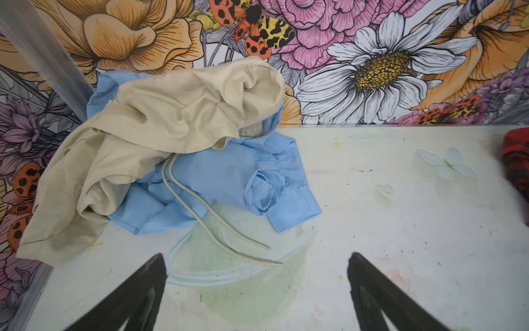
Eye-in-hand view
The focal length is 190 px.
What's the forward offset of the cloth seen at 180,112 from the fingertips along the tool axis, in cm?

Approximately 25.5 cm.

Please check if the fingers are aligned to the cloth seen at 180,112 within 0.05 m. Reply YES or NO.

NO.

